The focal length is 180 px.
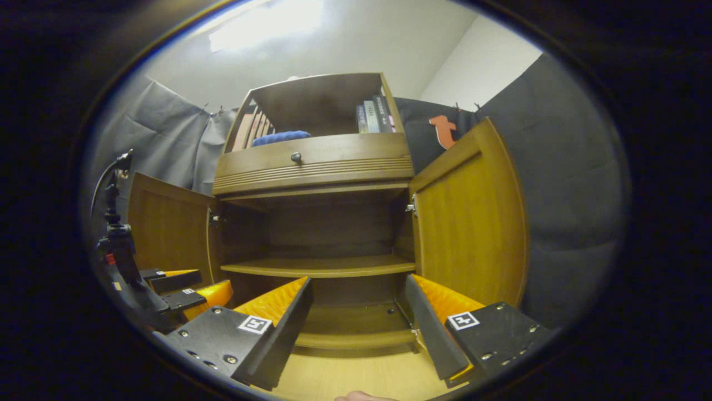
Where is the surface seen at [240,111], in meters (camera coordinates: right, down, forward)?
(-0.437, -0.395, 0.480)

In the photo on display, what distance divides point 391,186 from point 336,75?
59.3 centimetres

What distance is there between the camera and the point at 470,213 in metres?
0.20

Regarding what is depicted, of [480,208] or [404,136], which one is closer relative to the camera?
[480,208]

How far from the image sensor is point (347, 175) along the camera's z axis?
39.6 cm

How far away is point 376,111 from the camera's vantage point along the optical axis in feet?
1.89

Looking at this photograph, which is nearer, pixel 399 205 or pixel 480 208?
pixel 480 208

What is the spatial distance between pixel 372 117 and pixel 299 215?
541 millimetres

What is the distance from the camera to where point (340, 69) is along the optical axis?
61.68 inches

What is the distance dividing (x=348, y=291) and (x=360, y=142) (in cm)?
65.9

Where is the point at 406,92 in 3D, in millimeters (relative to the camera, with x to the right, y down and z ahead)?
(691, -1779, 1976)

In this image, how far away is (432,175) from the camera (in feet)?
0.93

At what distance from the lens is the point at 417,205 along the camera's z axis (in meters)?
0.37

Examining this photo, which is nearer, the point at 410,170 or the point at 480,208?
the point at 480,208

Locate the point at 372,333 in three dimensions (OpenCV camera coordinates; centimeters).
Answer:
(4.9, 44.2, 40.8)

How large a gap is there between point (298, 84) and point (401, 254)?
34.25 inches

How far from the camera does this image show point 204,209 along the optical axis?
1.088 ft

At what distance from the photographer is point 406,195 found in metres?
0.44

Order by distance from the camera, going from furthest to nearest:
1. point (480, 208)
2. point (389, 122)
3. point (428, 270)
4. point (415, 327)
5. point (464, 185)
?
point (389, 122) → point (415, 327) → point (428, 270) → point (464, 185) → point (480, 208)

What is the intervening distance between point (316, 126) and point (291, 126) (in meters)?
0.14

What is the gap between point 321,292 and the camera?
71.6cm

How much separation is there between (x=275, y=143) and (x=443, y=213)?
0.43 m

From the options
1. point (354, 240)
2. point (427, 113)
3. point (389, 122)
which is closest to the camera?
point (389, 122)
